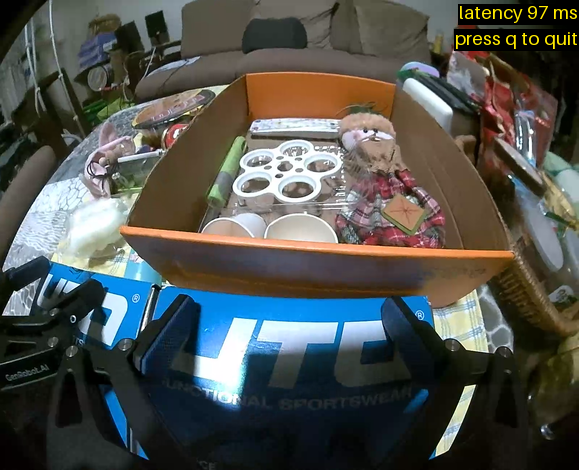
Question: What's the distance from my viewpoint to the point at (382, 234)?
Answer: 18 centimeters

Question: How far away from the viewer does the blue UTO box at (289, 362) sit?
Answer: 9 centimeters

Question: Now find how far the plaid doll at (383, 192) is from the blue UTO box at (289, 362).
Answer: 18 centimeters

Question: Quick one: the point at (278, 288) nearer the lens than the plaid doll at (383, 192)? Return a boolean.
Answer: true

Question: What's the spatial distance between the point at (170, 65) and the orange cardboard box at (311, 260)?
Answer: 150 centimeters

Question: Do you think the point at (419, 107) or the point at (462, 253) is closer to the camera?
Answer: the point at (462, 253)

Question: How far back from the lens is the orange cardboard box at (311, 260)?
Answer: 10 centimeters

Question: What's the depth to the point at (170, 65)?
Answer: 92 centimeters

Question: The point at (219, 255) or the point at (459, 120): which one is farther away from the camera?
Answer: the point at (459, 120)

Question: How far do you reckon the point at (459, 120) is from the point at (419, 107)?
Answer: 10 centimeters

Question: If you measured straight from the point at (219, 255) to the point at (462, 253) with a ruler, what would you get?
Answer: 12 centimeters

